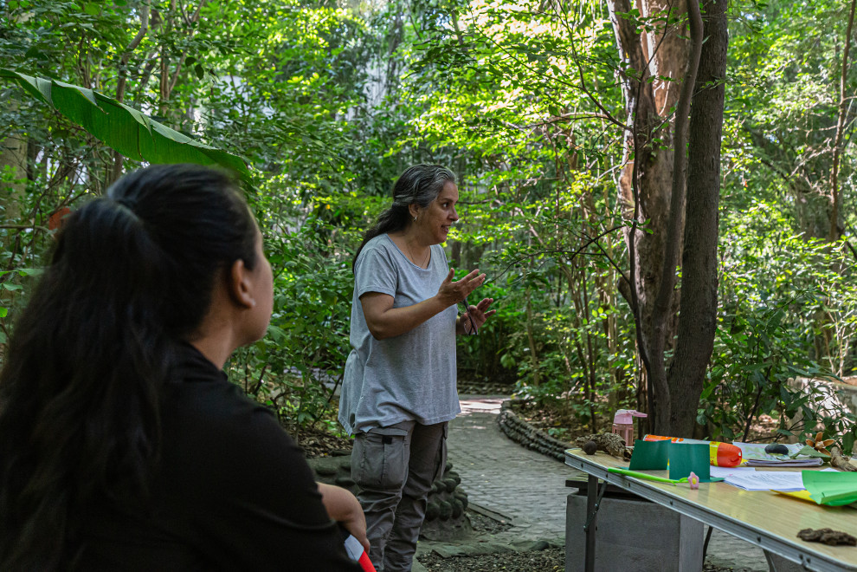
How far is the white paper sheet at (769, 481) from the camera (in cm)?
234.2
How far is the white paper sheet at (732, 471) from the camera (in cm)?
253.5
